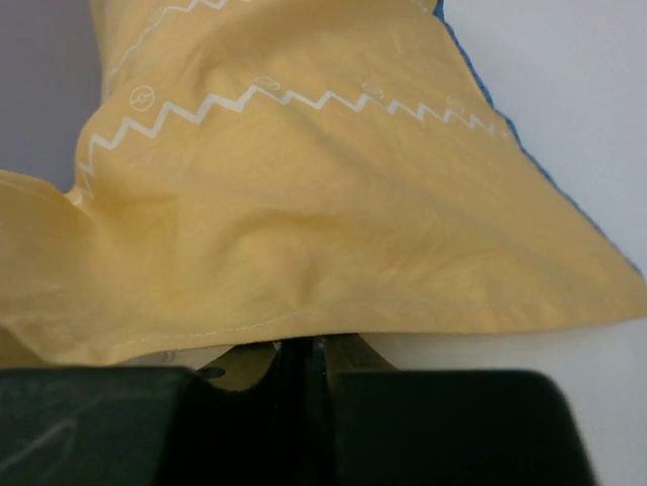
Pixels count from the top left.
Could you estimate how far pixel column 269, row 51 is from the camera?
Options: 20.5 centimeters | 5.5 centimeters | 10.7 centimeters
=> 20.5 centimeters
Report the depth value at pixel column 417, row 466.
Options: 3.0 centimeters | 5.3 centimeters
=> 3.0 centimeters
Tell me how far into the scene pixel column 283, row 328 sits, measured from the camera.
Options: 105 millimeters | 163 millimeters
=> 105 millimeters
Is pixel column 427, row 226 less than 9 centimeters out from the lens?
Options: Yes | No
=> No
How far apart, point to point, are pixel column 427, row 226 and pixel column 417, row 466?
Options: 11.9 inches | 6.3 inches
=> 6.3 inches
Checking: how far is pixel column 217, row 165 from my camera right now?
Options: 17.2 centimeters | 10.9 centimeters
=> 17.2 centimeters
